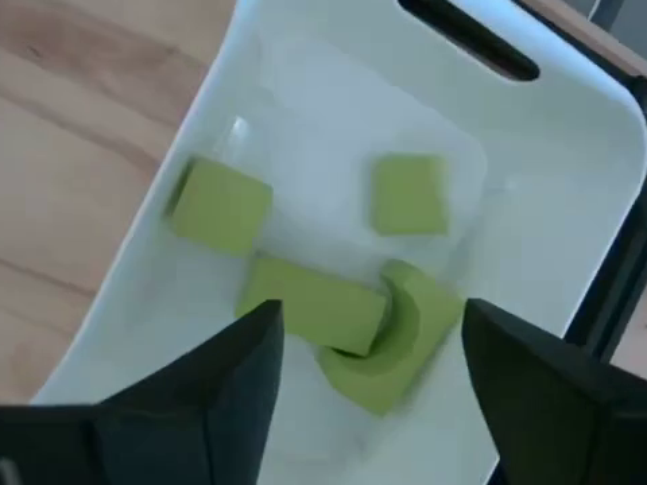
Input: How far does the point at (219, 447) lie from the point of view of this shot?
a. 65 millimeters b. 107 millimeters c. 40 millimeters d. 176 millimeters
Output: a.
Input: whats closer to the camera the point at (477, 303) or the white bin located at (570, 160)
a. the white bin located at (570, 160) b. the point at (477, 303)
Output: b.
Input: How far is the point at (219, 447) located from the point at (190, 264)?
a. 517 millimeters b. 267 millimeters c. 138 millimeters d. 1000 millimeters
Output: c.
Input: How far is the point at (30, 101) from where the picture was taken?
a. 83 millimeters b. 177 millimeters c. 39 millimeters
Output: b.
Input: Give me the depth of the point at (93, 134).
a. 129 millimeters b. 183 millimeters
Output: b.
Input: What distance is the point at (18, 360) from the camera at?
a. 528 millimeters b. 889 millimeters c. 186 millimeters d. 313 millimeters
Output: c.
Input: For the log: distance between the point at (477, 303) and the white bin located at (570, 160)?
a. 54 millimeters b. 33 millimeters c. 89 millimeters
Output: c.
